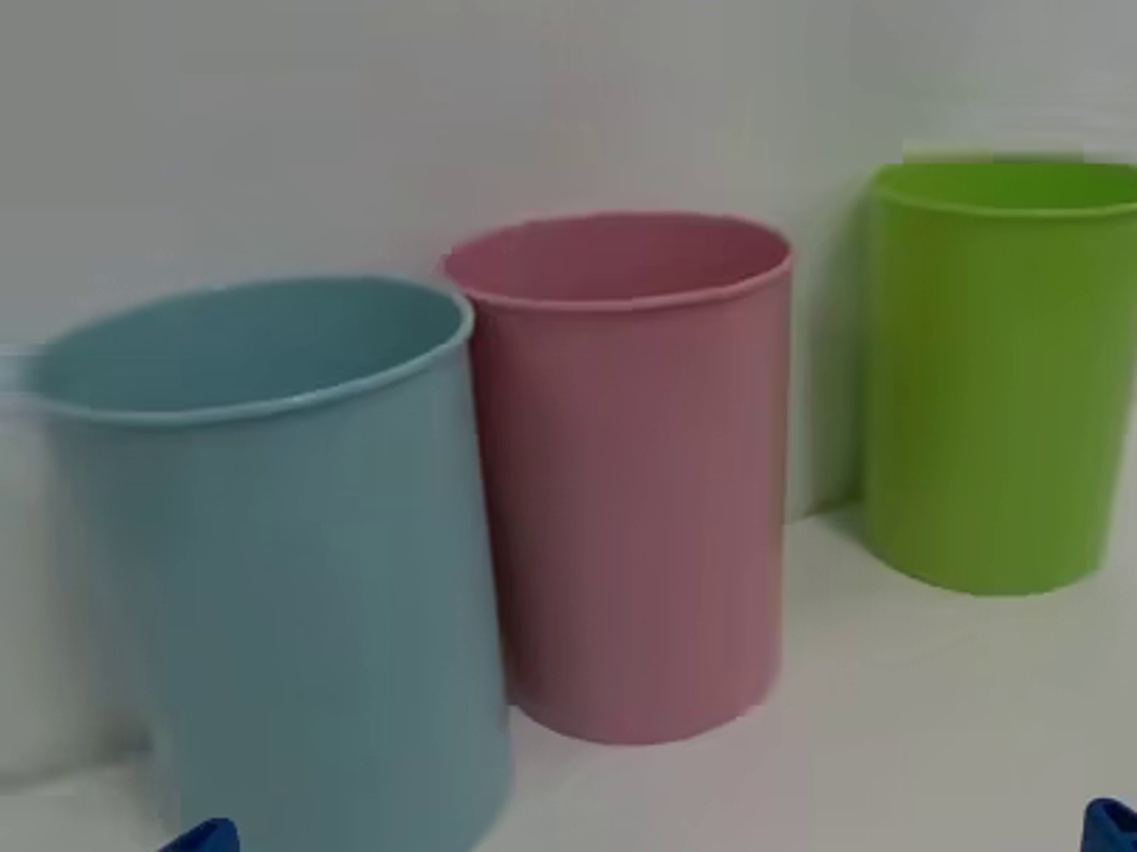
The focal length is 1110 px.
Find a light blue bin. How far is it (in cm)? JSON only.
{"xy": [280, 582], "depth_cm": 37.9}
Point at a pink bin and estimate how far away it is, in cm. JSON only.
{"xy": [636, 472], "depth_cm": 47.0}
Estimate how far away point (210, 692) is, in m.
0.40
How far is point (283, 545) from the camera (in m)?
0.37
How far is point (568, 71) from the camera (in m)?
0.54
